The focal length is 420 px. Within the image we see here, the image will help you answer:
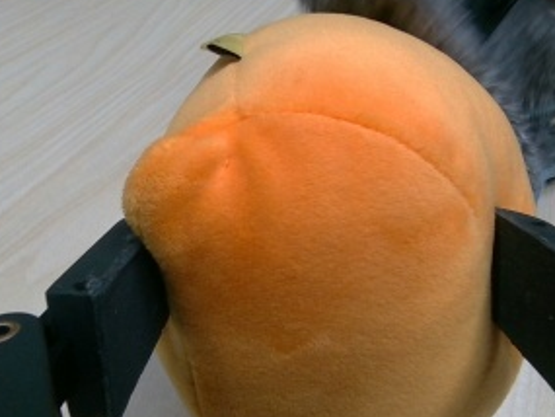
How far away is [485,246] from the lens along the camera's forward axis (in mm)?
79

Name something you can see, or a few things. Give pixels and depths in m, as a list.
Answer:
- plush [326,234]: 0.070 m

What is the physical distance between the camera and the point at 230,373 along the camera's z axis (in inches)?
3.05

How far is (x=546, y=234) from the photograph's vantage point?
74 mm

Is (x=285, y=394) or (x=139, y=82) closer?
(x=285, y=394)

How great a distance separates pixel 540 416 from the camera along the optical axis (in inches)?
5.77

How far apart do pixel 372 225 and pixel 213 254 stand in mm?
28

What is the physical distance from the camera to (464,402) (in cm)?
8.1

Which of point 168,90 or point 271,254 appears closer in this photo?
point 271,254

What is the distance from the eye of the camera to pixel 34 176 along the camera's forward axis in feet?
0.736

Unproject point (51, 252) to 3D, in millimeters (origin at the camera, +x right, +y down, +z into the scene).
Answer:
(-101, 20, 192)

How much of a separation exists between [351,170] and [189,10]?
13.78 inches

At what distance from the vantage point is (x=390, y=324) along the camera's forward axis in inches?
2.83

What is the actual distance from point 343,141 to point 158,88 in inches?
9.45

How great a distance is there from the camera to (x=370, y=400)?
74mm

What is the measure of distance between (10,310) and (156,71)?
187 millimetres

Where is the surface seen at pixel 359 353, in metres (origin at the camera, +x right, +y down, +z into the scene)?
(0.014, 0.025, 0.073)
